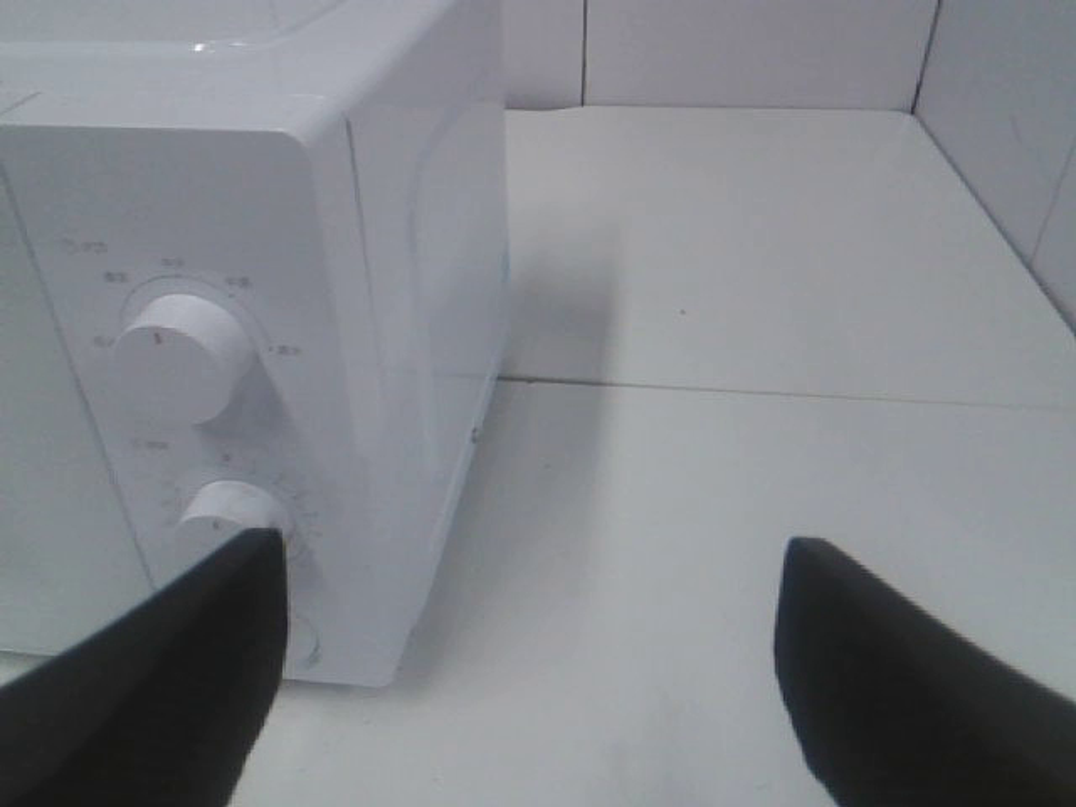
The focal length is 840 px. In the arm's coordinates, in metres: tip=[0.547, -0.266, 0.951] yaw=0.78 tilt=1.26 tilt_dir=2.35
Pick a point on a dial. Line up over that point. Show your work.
Dial: pixel (185, 353)
Spot straight below the gripper: below the picture
Gap right in the picture ≈ -0.106 m
Gap up in the picture ≈ 0.134 m
Picture right, in the arm's axes = (cos(yaw), sin(yaw)) = (cos(0.78), sin(0.78)) = (0.711, 0.703)
Picture up, in the arm's axes = (-sin(yaw), cos(yaw)) = (-0.703, 0.711)
Move = gap right · picture right + gap up · picture up = -0.106 · (0.711, 0.703) + 0.134 · (-0.703, 0.711) = (-0.170, 0.021) m
Goal = tip + move = (0.547, -0.266) + (-0.170, 0.021) = (0.377, -0.245) m
Distance to move = √((-0.170)² + 0.021²) = 0.171 m
Lined up before the move (within 0.02 m)? 0.171 ≥ 0.02, so no
